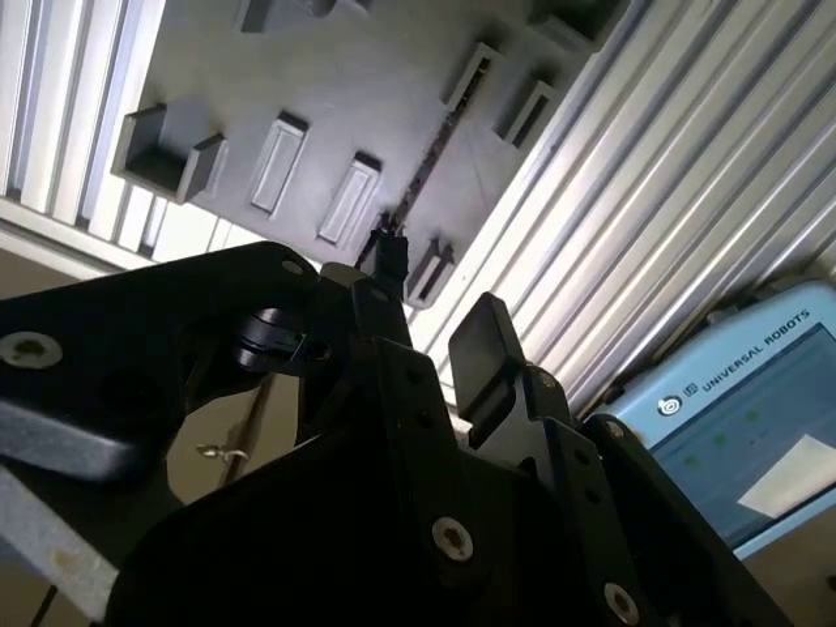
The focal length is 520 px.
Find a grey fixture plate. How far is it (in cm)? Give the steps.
Pixel: (363, 75)
Endpoints: (161, 133), (540, 133)
Apparent size = 540 − 161 = 379 px
True size ≈ 21.2 cm
Distance = focal length × true size / apparent size = 520 × 21.2 / 379 = 29.1 cm
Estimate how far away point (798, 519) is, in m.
0.430
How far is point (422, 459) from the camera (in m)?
0.072
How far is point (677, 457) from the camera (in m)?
0.389
